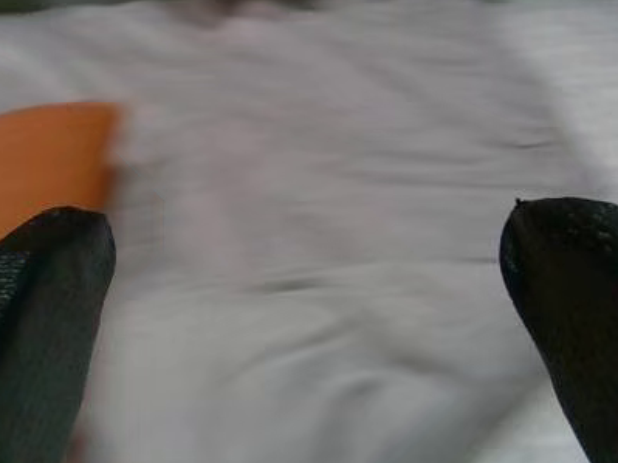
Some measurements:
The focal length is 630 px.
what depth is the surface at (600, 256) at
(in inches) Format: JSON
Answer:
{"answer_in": 3.1}
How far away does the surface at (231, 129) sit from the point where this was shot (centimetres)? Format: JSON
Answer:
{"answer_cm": 76.2}
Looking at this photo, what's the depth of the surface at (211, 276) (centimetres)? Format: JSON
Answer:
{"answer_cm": 53.7}
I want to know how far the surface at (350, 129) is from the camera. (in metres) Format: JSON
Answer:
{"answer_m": 0.748}
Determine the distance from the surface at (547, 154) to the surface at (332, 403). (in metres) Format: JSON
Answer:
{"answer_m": 0.405}
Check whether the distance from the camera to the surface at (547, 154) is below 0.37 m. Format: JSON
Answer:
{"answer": false}
